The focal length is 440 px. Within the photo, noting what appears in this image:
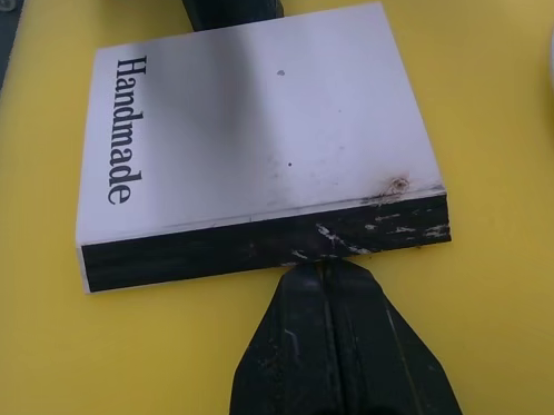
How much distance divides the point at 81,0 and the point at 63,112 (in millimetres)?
62

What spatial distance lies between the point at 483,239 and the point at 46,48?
156 mm

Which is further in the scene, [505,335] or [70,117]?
[70,117]

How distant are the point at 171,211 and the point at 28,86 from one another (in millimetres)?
81

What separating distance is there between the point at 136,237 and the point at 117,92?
0.048 m

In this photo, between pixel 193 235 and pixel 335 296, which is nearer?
pixel 335 296

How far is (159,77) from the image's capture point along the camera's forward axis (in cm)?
12.7

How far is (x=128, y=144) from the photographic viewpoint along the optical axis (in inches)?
4.58

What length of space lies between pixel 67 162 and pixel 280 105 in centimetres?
6.3

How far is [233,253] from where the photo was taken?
0.102m

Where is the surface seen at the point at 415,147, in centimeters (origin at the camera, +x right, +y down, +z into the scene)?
(3.4, -1.5, 10.7)

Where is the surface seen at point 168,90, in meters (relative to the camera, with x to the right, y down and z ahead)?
(-0.031, -0.033, 0.124)

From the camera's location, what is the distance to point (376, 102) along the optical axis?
0.378 ft

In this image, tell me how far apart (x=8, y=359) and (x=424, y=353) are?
0.308 feet

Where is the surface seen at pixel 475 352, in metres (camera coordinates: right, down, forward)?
(0.043, 0.031, 0.091)

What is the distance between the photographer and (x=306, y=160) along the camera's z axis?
0.351 feet

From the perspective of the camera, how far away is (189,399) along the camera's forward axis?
9.1 cm

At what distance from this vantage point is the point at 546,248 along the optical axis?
0.333ft

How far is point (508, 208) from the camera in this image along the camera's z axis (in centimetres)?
10.7

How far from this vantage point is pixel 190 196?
10.7 cm

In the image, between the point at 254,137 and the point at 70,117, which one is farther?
the point at 70,117

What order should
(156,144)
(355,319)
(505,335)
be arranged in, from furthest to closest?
(156,144) > (505,335) > (355,319)

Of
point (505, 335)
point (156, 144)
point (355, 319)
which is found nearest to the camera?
point (355, 319)
